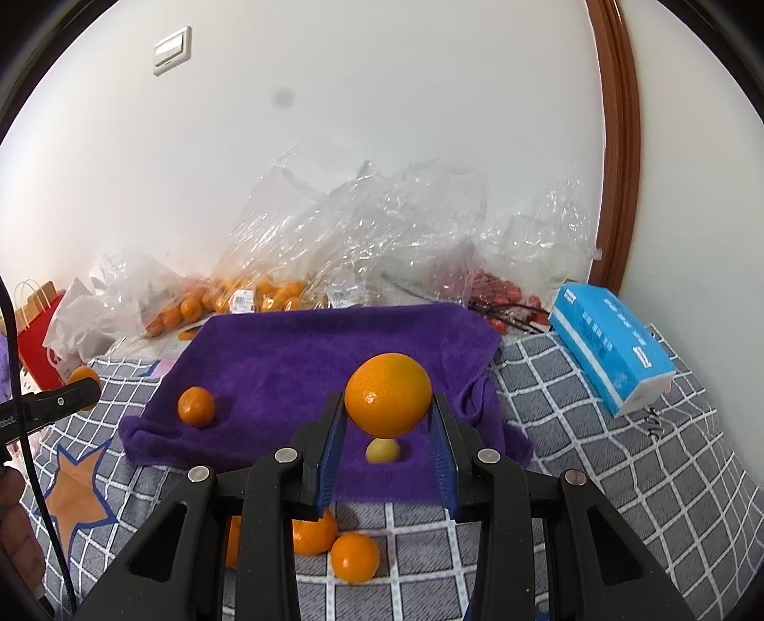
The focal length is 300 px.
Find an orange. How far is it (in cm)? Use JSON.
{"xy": [388, 393], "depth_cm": 10.2}
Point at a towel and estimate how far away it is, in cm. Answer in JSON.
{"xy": [269, 369], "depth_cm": 31.2}
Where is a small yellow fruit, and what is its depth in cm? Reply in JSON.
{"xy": [380, 451], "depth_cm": 20.4}
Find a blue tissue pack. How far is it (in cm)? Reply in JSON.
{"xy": [624, 363], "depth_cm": 20.2}
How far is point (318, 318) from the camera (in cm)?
35.1
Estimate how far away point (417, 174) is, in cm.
23.5
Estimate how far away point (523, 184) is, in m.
0.41
